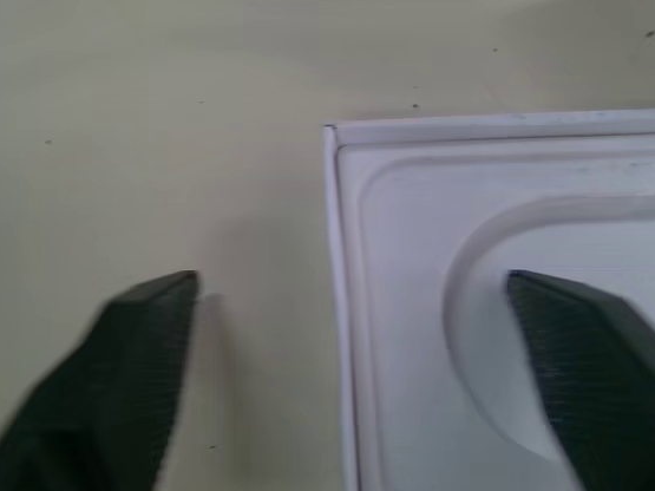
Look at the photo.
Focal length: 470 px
Give an estimate of the distance between the tray at pixel (508, 362) and the point at (530, 276). Reply in plain English. In the real scene, the tray at pixel (508, 362) and the point at (530, 276) are separated by 0.8 inches, point to point.
i need the depth for the tray at pixel (508, 362)
Reply in plain English. The z-distance from the camera to the tray at pixel (508, 362) is 3.9 inches.
I want to know how far the point at (603, 257) is from the point at (244, 325). Reply in plain English. The distance of the point at (603, 257) from the point at (244, 325) is about 3.5 inches.
At what distance from the camera does the point at (244, 325) appear? Reply in plain English. The camera is separated from the point at (244, 325) by 4.2 inches.
